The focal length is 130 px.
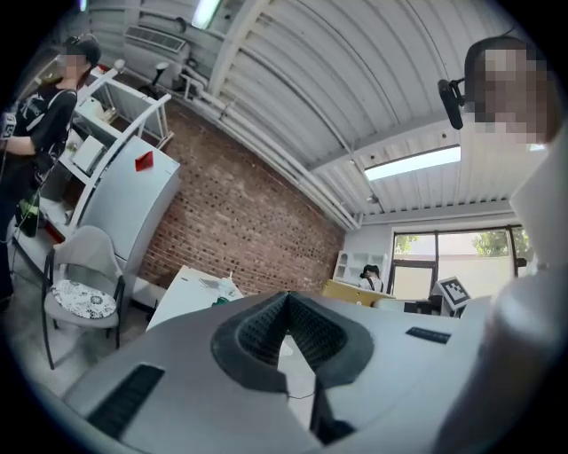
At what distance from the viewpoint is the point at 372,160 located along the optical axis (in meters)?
1.739

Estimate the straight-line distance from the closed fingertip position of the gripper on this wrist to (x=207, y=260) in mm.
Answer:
1751

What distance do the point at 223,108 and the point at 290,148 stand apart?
1214 millimetres

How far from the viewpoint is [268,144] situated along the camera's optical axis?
1.658 meters

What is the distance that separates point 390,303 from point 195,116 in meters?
2.587

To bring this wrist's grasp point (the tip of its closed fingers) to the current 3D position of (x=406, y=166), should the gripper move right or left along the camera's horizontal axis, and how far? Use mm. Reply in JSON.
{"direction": "right", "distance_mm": 1446}

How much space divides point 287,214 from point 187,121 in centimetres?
210.9

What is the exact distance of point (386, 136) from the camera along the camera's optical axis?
3.992 ft

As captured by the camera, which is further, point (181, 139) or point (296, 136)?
point (296, 136)

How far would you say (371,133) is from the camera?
1382mm

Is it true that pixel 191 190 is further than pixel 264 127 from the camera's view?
No

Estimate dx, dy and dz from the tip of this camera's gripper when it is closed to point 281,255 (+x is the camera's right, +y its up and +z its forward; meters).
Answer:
(-0.084, -0.434, 2.068)

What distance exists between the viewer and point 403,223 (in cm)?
246.4

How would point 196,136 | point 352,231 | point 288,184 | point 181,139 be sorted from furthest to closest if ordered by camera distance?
point 352,231, point 288,184, point 196,136, point 181,139

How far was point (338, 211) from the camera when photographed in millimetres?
2698

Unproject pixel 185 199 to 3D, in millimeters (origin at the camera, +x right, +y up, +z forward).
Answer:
(-1218, 328, 1380)

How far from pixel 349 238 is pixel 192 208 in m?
3.378

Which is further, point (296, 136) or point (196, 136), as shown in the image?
point (296, 136)

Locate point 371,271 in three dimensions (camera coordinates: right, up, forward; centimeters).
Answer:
(127.8, -68.7, 177.5)

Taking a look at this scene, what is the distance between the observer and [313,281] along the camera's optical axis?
102.51 inches

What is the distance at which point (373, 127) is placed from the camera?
1.295 meters

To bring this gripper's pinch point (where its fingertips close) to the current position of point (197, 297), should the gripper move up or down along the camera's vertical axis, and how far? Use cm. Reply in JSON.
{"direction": "down", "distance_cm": 38.9}

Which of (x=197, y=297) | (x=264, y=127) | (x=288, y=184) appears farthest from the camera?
(x=288, y=184)

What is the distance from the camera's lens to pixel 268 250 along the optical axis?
2041mm

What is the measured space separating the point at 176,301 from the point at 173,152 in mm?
1750

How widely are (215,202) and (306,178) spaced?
1.481m

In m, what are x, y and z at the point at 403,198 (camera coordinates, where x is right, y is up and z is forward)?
(2.288, 0.552, 2.122)
